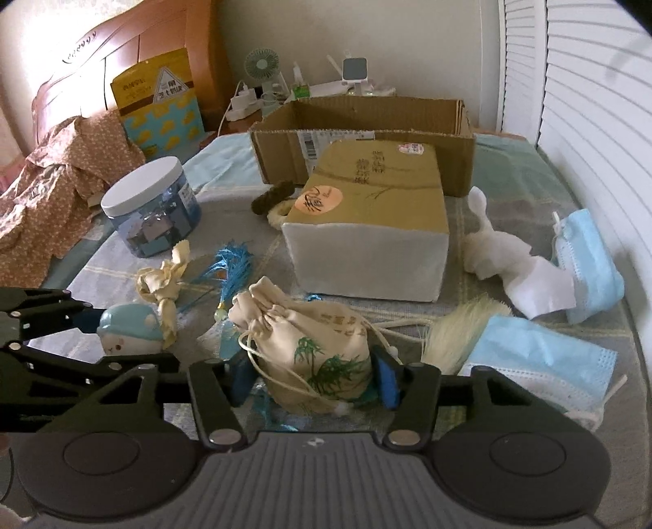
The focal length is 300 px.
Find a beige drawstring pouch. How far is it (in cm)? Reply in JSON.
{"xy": [311, 349], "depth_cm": 12.0}
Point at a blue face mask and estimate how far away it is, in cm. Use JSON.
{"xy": [573, 248], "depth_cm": 15.5}
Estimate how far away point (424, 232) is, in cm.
15.1
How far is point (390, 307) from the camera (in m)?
0.192
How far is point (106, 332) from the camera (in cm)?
15.8
